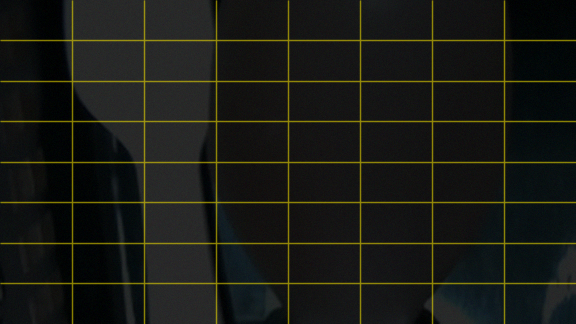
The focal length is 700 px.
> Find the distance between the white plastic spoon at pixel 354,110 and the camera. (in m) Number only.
0.08
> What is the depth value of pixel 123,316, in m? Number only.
0.15
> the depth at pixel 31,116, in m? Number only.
0.12
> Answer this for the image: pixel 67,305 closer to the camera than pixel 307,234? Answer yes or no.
no
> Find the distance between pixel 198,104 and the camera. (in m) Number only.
0.12
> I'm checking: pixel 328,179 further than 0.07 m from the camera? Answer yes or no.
yes
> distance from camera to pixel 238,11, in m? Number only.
0.08
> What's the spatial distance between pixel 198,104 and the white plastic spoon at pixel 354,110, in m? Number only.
0.05
